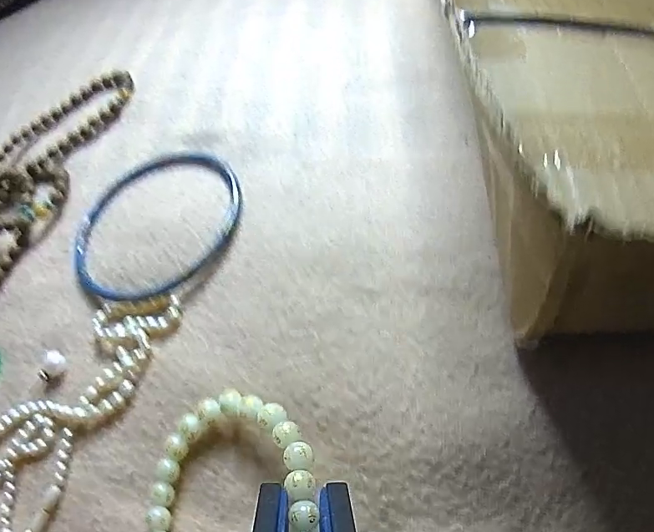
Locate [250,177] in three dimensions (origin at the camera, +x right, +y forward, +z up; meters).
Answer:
(-0.029, 0.195, 0.035)

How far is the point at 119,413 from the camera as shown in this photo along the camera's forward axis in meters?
0.15

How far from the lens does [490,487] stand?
4.96 inches

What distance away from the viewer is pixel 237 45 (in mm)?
250

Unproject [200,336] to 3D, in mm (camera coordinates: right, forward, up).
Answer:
(-41, 163, -22)

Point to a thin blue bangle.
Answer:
[159, 236]

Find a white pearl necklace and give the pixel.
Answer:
(80,412)

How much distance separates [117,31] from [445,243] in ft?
0.85

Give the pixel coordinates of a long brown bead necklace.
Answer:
(12, 202)

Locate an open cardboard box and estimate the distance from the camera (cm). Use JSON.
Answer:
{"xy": [647, 87], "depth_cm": 19.1}

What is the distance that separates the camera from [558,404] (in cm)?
13.4

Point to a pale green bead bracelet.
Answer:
(222, 478)

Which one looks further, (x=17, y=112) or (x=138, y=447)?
(x=17, y=112)

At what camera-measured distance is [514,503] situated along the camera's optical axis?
12.3 cm

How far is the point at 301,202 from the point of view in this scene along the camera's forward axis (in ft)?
0.61

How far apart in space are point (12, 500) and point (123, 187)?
0.13m

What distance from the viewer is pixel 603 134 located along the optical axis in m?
0.18

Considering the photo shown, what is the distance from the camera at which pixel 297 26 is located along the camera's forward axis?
0.25 m

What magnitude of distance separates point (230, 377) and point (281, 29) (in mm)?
189

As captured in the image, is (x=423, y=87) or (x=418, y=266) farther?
(x=423, y=87)

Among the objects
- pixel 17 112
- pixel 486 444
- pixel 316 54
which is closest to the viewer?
pixel 486 444

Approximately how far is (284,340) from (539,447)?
0.272ft

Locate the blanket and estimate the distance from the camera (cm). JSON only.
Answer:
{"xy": [397, 186], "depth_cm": 18.2}
